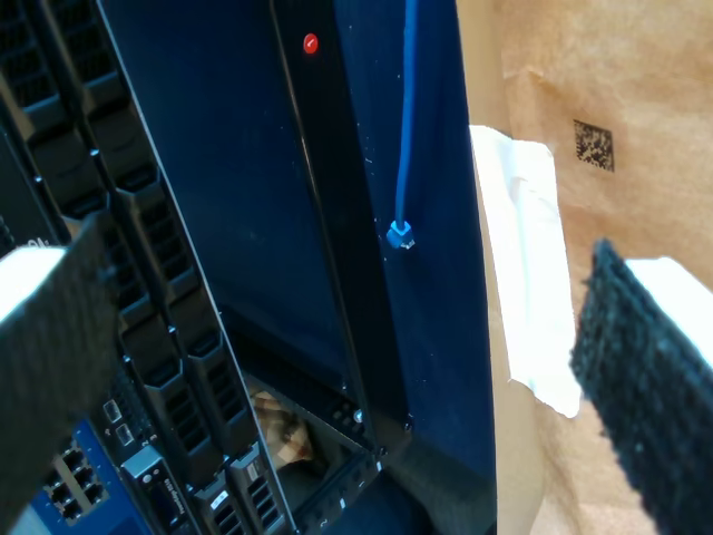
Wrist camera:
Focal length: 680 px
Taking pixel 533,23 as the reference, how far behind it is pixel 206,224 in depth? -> 15.7 inches
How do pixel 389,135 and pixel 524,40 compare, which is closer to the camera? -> Pixel 524,40
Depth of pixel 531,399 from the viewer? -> 15.7 inches
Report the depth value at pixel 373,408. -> 21.6 inches
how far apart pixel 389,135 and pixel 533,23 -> 6.2 inches
